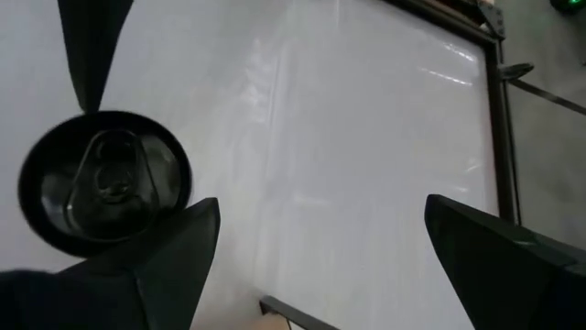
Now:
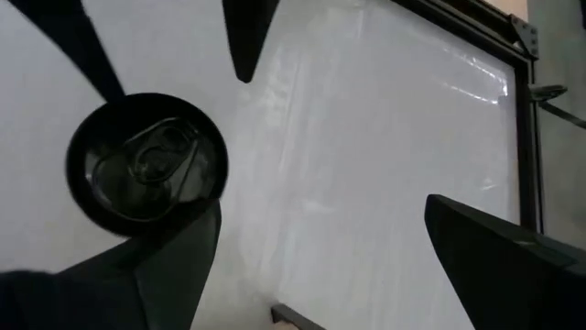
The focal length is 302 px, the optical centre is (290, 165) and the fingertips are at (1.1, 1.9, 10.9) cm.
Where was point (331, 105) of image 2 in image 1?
[312, 98]
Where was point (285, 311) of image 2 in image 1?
[272, 302]
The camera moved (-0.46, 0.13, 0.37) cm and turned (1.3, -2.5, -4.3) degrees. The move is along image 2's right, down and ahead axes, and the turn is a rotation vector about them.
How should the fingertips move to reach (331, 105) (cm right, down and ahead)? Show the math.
Match in image 1: (312, 98)
Lens distortion: small
With the camera's turn undone = (312, 98) rotated by (-1.3, 2.5, 4.3) degrees = (330, 107)
Shift in y = 107 - 105 = 2 px, too small to triangulate
Depth by eye ~ 33.6 cm
Right of the camera = (x - centre x) * depth / focal length = (331 - 290) * 33.6 / 302 = 4.6 cm
Down from the camera = (y - centre y) * depth / focal length = (105 - 165) * 33.6 / 302 = -6.7 cm
From the fingertips = (right, down, depth) - fingertips = (4.6, -6.7, 33.6) - (1.1, 1.9, 10.9) = (3.5, -8.6, 22.7) cm
Would closing now pinch that exact spot? no
